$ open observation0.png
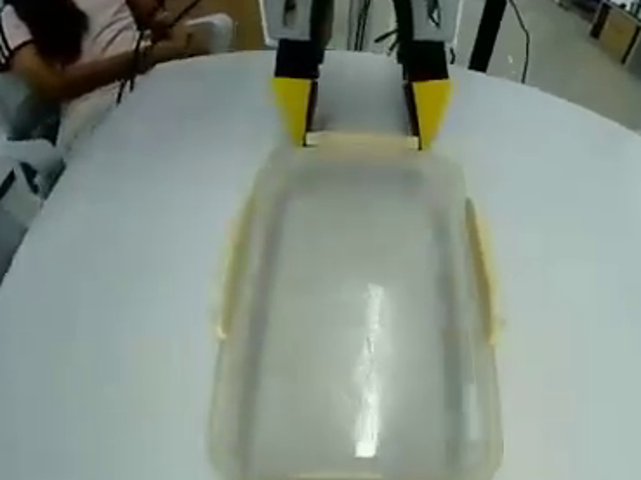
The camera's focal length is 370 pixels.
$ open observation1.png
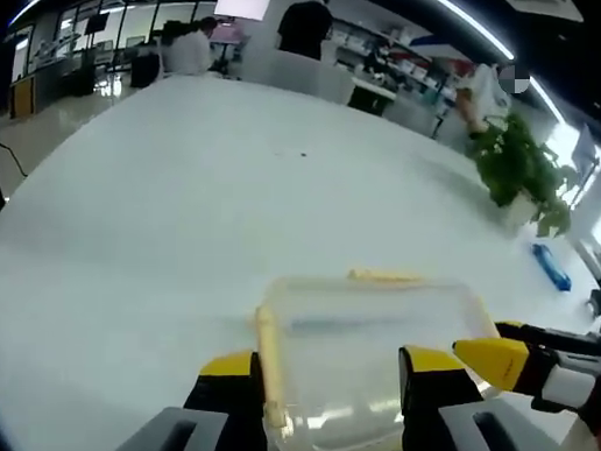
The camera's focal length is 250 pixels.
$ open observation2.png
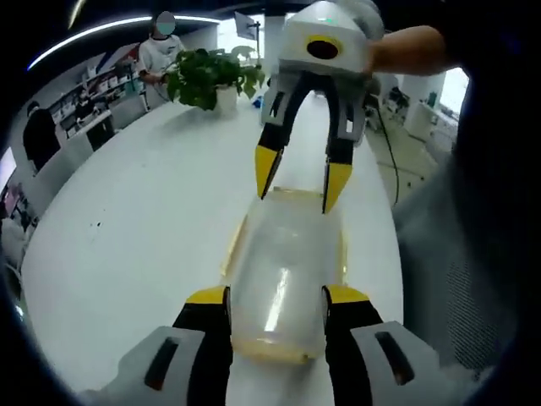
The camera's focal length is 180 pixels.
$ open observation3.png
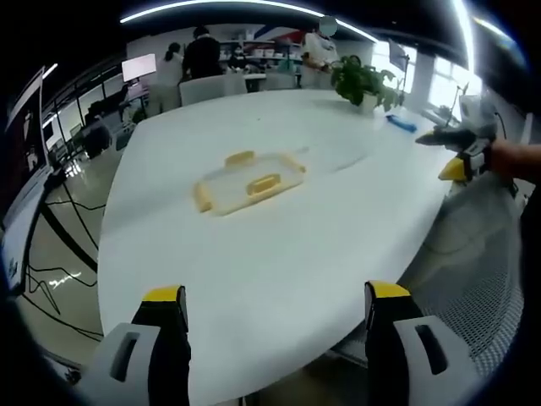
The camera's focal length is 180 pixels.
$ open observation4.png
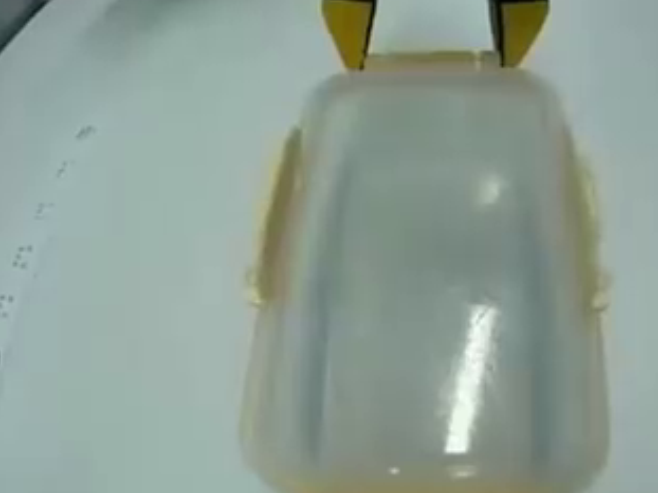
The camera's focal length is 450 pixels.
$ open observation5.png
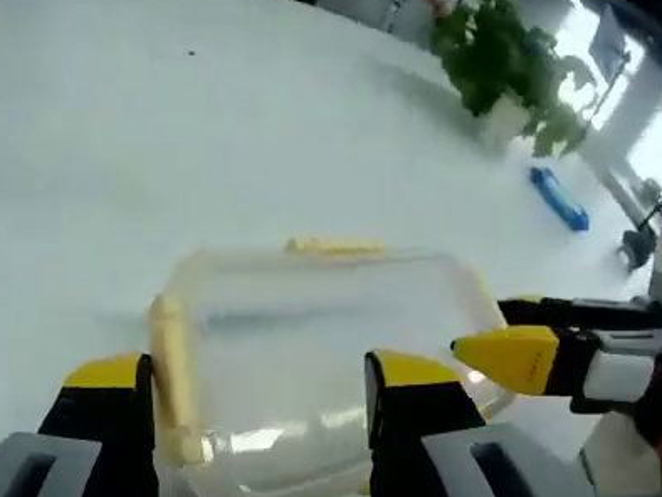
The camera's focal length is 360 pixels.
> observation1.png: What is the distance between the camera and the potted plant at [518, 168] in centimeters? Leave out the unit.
41.6
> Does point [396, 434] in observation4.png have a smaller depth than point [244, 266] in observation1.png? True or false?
True.
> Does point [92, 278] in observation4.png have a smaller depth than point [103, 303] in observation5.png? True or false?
False.
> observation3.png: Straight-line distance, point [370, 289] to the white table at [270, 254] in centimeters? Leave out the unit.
14.4
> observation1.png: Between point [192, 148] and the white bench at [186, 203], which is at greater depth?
point [192, 148]
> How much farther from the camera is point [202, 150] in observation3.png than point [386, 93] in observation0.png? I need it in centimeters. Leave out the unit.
8.8
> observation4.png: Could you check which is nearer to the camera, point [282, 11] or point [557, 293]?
point [557, 293]
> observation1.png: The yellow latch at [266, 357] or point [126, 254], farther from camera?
point [126, 254]
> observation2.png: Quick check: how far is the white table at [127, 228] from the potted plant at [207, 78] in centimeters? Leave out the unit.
50.7
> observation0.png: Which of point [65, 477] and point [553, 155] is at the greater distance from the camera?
point [553, 155]
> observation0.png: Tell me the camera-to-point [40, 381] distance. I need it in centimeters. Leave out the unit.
16.5
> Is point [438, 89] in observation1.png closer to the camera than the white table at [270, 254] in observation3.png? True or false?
False.
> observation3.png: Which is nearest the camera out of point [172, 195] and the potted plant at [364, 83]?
point [172, 195]
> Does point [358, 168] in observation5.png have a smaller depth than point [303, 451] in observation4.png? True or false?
False.
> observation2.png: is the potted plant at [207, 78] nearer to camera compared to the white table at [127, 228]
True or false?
False.
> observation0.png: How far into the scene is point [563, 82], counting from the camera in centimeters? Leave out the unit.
211.7
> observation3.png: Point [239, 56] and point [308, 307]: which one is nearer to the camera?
point [308, 307]
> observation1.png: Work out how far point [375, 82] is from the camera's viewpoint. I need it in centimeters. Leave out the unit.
347.1
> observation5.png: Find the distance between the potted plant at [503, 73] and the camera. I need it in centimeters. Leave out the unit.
54.1
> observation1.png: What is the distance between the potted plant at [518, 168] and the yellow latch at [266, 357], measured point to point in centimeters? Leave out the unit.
66.5
